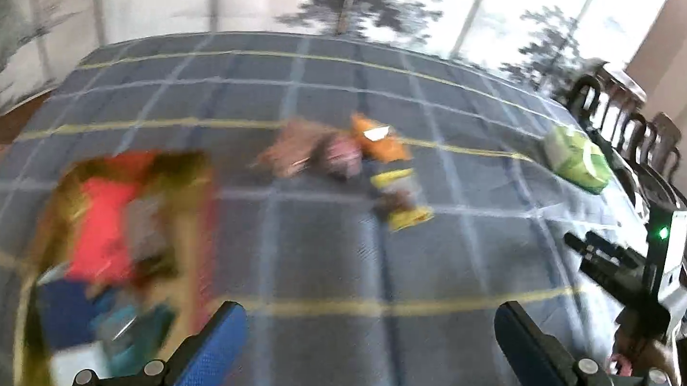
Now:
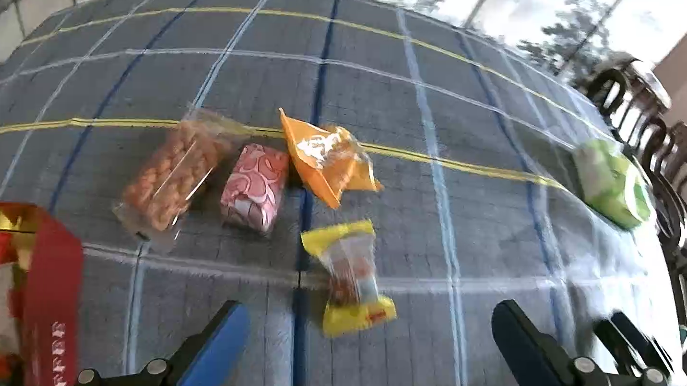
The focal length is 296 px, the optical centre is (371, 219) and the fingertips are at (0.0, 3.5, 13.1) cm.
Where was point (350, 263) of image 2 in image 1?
[402, 189]
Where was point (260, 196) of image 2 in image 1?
[348, 157]
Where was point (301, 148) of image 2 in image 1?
[366, 134]
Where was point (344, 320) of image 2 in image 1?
[401, 221]
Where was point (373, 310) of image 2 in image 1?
[416, 215]
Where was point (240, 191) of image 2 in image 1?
[336, 155]
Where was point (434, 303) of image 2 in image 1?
[451, 218]
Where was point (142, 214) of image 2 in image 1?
[272, 168]
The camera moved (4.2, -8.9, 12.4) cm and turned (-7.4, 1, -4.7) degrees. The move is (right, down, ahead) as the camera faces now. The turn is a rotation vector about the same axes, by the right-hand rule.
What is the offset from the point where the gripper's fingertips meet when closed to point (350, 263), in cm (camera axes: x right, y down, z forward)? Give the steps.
In image 1: (402, 189)
Lens distortion: small
With the camera's turn undone = (402, 189) rotated by (7.4, -1, 4.7) degrees = (401, 152)
Parallax in y = 152 - 263 = -111 px
Pixels from centre = 152 - 219 = -67 px
Depth = (focal length * move down - pixels from centre * move ahead) / parallax = (296 * (-8.9) - (-67) * 12.4) / (-111) = (-2634.4 - (-830.8)) / (-111) = -1803.6 / (-111) = 16.2 cm
Right of the camera = (x - centre x) * depth / focal length = (350 - 371) * 16.2 / 296 = -1.1 cm
Down from the camera = (y - centre y) * depth / focal length = (263 - 219) * 16.2 / 296 = 2.4 cm
From the fingertips = (right, down, depth) - fingertips = (-1.1, 2.4, 16.2) - (0.0, 3.5, 13.1) = (-1.1, -1.1, 3.1) cm
Between the fingers? no
